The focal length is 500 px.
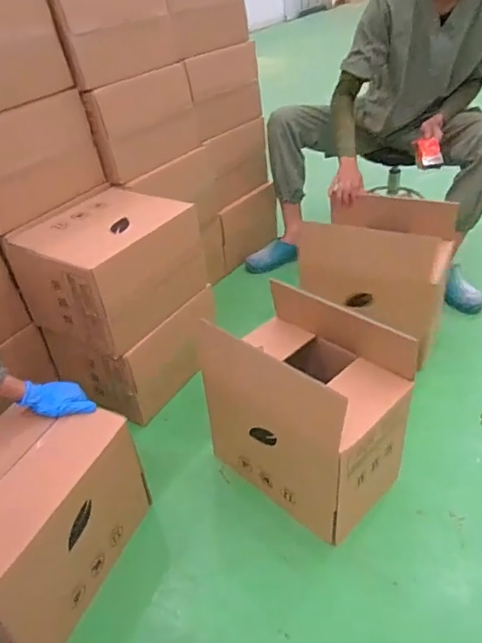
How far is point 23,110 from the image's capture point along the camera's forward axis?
121.8cm

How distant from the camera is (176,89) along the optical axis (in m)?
1.541

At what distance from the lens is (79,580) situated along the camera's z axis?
0.937 meters

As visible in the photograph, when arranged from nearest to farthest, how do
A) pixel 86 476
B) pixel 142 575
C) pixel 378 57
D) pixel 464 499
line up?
pixel 86 476 < pixel 142 575 < pixel 464 499 < pixel 378 57

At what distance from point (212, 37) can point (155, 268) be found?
85.1 cm

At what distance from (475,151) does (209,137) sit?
83.3 centimetres

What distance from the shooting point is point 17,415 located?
0.978 metres

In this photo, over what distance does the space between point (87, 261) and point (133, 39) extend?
2.259ft

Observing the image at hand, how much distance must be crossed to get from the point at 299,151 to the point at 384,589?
1389 mm

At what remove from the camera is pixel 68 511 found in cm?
86.5

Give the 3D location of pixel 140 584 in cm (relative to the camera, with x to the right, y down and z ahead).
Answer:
(-20.3, 52.8, 100.6)

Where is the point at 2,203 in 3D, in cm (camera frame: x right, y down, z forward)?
(-58.4, -29.0, 122.3)

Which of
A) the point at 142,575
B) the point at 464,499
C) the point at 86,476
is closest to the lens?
the point at 86,476

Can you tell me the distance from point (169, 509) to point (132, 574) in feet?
0.518

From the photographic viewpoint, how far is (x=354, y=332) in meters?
1.080

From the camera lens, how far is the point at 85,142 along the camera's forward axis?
1.358 meters

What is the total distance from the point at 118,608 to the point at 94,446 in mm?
320

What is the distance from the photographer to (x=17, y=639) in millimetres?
822

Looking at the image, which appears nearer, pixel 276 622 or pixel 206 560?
pixel 276 622

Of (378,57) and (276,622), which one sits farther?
(378,57)

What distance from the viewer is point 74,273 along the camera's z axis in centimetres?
108.3

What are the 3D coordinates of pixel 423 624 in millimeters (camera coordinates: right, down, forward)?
(334, 552, 912)

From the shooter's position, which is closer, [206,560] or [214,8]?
[206,560]
